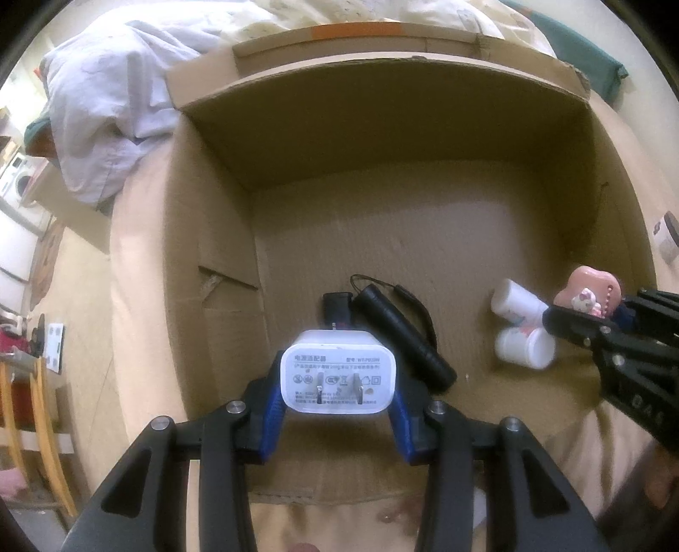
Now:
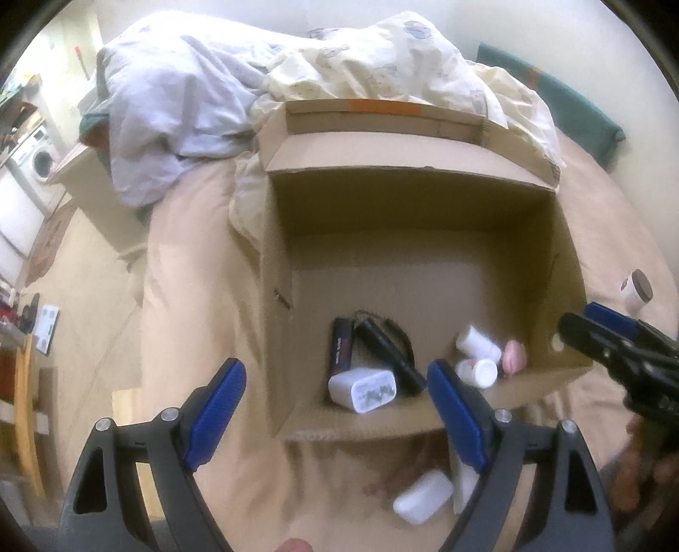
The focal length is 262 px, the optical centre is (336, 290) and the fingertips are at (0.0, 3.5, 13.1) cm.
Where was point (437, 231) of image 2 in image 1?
[446, 162]
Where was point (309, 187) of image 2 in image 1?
[245, 116]
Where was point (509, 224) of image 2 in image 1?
[535, 149]
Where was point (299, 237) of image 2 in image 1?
[260, 191]
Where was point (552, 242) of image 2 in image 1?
[596, 168]
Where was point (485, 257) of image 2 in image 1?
[512, 193]
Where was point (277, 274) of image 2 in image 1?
[208, 246]
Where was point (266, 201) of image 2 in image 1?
[177, 144]
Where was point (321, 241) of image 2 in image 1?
[292, 192]
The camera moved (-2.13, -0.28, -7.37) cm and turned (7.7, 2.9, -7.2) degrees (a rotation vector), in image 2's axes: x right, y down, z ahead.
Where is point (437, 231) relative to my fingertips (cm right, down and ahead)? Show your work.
Match in image 1: (446, 162)
Lens distortion: too large to triangulate
Depth by eye ≈ 27.6 cm
Right of the camera ≈ 11.4 cm
Down from the camera ≈ -6.6 cm
Offset = (right, down, depth) - fingertips = (11.4, -6.6, 27.6) - (0.0, 3.5, 13.1) = (11.4, -10.1, 14.5) cm
Between the fingers? no
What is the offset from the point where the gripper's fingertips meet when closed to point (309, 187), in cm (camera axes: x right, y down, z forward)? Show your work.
Match in image 1: (245, 116)
Lens distortion: too large to triangulate
Depth by eye ≈ 19.3 cm
Right of the camera ≈ -2.2 cm
Down from the camera ≈ -8.0 cm
Offset = (right, down, depth) - fingertips = (-2.2, -8.0, 19.3) - (0.0, 3.5, 13.1) = (-2.2, -11.5, 6.2) cm
Between the fingers? no
